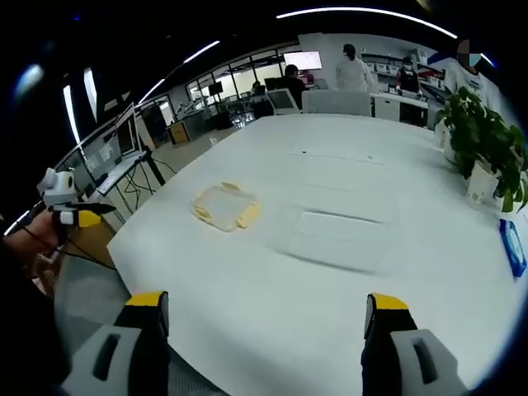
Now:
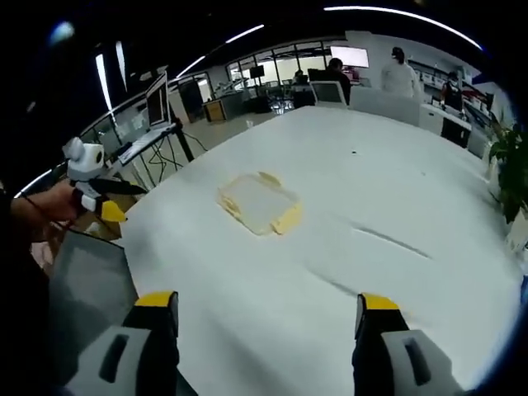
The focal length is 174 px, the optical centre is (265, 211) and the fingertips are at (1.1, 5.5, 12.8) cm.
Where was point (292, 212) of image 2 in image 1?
[251, 209]
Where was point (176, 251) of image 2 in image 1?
[163, 260]
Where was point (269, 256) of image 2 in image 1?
[237, 246]
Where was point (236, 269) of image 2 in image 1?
[212, 261]
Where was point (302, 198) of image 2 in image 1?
[260, 196]
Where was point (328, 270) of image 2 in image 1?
[287, 247]
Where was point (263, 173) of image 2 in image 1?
[225, 183]
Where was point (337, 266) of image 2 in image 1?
[295, 243]
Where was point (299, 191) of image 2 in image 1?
[257, 191]
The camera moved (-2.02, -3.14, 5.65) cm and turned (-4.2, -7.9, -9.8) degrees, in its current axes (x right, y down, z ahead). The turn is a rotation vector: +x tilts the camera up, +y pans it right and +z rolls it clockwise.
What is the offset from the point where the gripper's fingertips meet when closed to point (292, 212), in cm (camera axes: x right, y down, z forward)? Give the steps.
In image 1: (251, 209)
Lens distortion: small
Without the rotation = (251, 209) rotated by (4.2, 7.9, 9.8) degrees = (277, 196)
Parallax in y = 196 - 212 = -16 px
Pixels from centre = 196 - 211 = -15 px
Depth = (focal length * move down - pixels from centre * move ahead) / parallax = (174 * (-3.14) - (-15) * 5.65) / (-16) = (-546.36 - (-84.75)) / (-16) = -461.61 / (-16) = 28.9 cm
Right of the camera = (x - centre x) * depth / focal length = (292 - 265) * 28.9 / 174 = 4.5 cm
Down from the camera = (y - centre y) * depth / focal length = (212 - 211) * 28.9 / 174 = 0.2 cm
From the fingertips = (right, down, depth) - fingertips = (4.5, 0.2, 28.9) - (1.1, 5.5, 12.8) = (3.4, -5.3, 16.1) cm
Between the fingers? no
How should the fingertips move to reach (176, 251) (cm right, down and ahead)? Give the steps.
In image 1: (163, 260)
Lens distortion: large, but it has little effect on this depth
Without the rotation = (163, 260) rotated by (4.2, 7.9, 9.8) degrees = (189, 229)
Parallax in y = 229 - 251 = -22 px
Pixels from centre = 229 - 211 = 18 px
Depth = (focal length * move down - pixels from centre * move ahead) / parallax = (174 * (-3.14) - 18 * 5.65) / (-22) = (-546.36 - 101.7) / (-22) = -648.06 / (-22) = 29.5 cm
Right of the camera ~ -16.7 cm
Down from the camera ~ 7.6 cm
From the fingertips = (right, down, depth) - fingertips = (-16.7, 7.6, 29.5) - (1.1, 5.5, 12.8) = (-17.8, 2.1, 16.7) cm
Between the fingers? no
